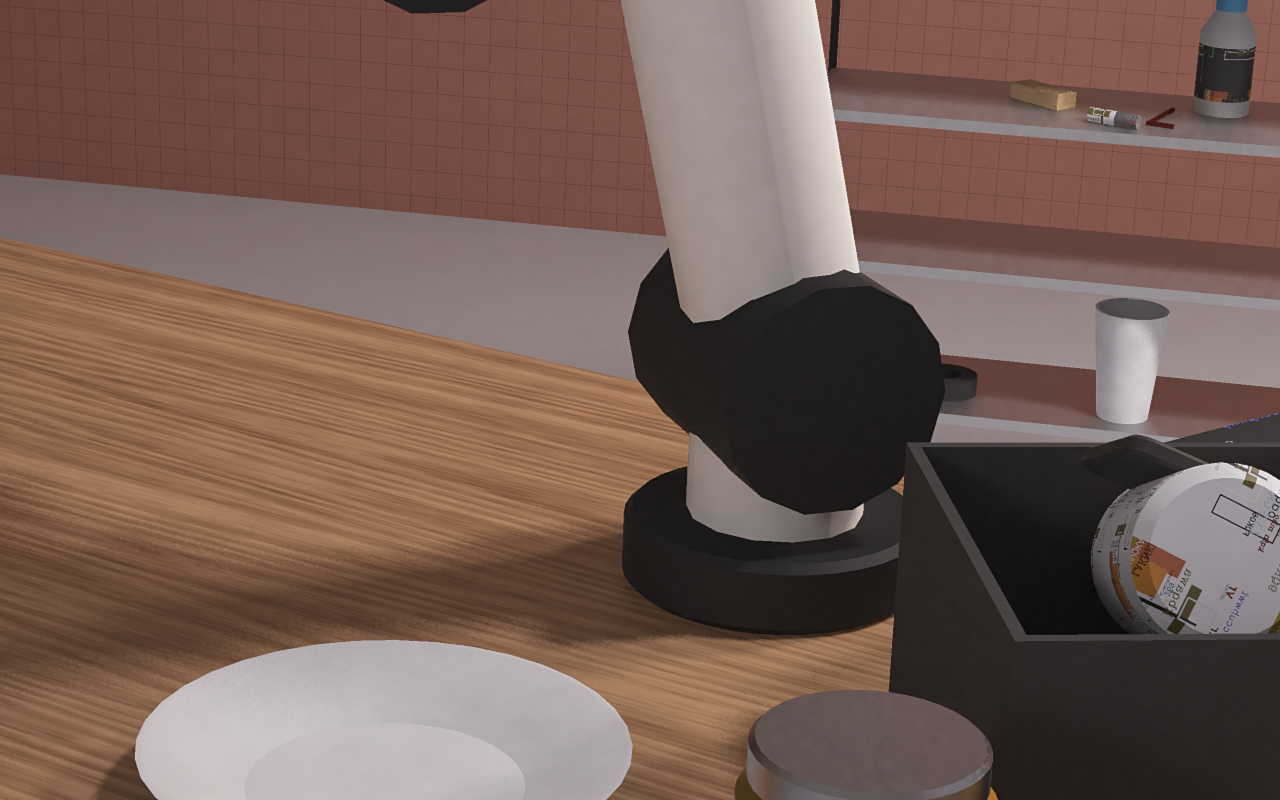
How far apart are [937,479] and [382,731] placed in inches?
9.84

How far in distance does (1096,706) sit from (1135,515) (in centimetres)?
10.8

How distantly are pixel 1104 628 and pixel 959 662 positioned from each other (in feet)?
0.50

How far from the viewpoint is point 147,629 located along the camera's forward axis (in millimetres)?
1243

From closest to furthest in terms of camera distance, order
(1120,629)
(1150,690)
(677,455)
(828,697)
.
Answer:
(828,697), (1150,690), (1120,629), (677,455)

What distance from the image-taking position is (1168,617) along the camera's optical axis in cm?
104.9

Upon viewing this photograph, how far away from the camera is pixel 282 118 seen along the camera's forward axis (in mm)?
4517

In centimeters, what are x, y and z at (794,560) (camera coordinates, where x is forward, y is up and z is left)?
(125.5, -7.2, -7.0)

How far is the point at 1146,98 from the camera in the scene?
9.108ft

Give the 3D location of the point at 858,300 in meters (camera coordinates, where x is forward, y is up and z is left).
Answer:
(1.227, 0.044, -0.096)

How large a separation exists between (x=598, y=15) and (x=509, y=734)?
10.813ft

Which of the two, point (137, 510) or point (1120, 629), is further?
point (137, 510)

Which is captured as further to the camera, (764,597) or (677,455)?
(677,455)

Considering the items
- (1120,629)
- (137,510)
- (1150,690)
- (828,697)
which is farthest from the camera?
(137,510)

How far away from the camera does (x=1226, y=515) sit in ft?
3.44

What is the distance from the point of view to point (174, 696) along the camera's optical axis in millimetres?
1128

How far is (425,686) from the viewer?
1169mm

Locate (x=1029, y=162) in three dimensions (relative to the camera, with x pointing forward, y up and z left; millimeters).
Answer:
(4286, 365, -599)

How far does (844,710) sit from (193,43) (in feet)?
12.36

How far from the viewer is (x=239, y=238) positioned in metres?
4.34

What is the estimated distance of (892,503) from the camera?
1327 mm

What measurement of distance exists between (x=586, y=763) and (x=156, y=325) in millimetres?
642

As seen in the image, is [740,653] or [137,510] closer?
[740,653]
